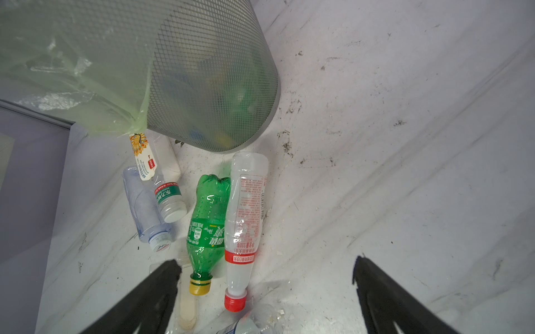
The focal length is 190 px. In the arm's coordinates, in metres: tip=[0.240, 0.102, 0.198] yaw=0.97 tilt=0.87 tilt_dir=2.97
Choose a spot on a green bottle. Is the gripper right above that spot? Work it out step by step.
Green bottle: pixel (207, 225)
Spot straight below the gripper: (325, 242)
Gap right in the image ~ -0.156 m
Gap up in the image ~ 0.019 m
Image right, in the arm's axes = (cos(yaw), sin(yaw)) = (cos(0.97), sin(0.97)) = (0.565, 0.825)
Image up, in the arm's axes = (-sin(yaw), cos(yaw)) = (-0.825, 0.565)
Move = gap right * image right + gap up * image up = -0.156 * (0.565, 0.825) + 0.019 * (-0.825, 0.565) = (-0.104, -0.118) m
Goal = tip + move = (0.240, 0.102) + (-0.104, -0.118) = (0.136, -0.016) m
Length of the move = sqrt((-0.104)**2 + (-0.118)**2) = 0.157 m
Lined up (within 0.02 m)? 0.157 >= 0.02, so no
